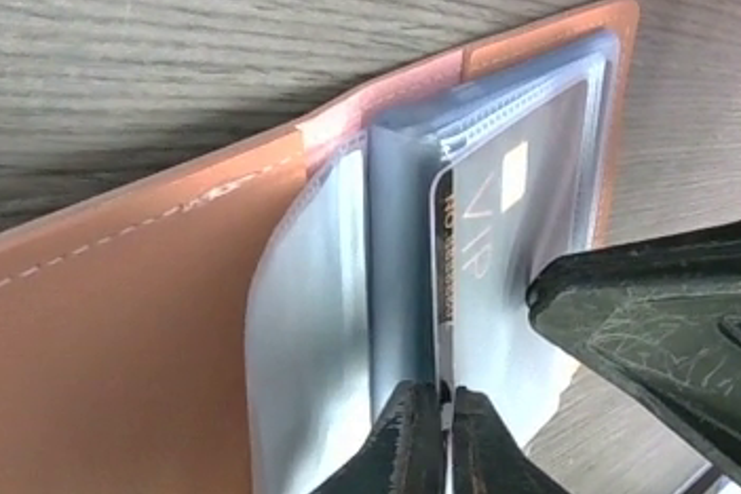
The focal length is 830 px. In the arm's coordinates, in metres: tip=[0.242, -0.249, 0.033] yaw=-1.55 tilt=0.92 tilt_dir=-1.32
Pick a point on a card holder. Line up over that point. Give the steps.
Card holder: at (45, 378)
Where the gripper would land: (380, 364)
Offset right in the image ≈ -0.054 m
Offset up in the image ≈ 0.036 m
Image right, in the arm's axes = (cos(yaw), sin(yaw)) = (cos(-1.55), sin(-1.55)) = (0.021, -1.000)
Image up, in the arm's axes = (-sin(yaw), cos(yaw)) = (1.000, 0.021)
Move = offset right · image right + offset up · image up = -0.054 · (0.021, -1.000) + 0.036 · (1.000, 0.021) = (0.035, 0.055) m
Goal = tip + move = (0.242, -0.249) + (0.035, 0.055) = (0.277, -0.194) m
Distance to move = √(0.035² + 0.055²) = 0.065 m
Lined up before moving (within 0.02 m)? 0.065 ≥ 0.02, so no
